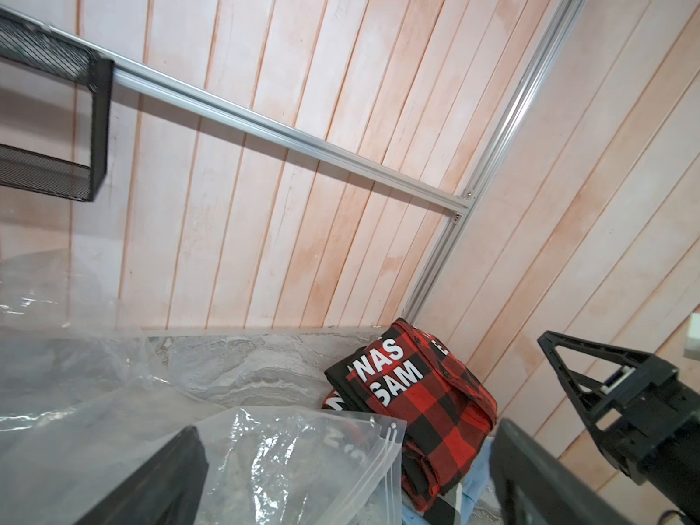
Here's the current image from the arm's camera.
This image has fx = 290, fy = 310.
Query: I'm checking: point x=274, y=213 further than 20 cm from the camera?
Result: yes
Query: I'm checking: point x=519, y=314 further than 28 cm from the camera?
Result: yes
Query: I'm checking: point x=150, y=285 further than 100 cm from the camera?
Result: no
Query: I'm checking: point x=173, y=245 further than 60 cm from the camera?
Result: no
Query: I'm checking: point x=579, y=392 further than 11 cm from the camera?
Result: yes
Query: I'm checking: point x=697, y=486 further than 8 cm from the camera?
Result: yes
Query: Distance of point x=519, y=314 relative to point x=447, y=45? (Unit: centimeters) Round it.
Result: 53
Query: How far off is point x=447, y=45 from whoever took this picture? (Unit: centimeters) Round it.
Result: 56
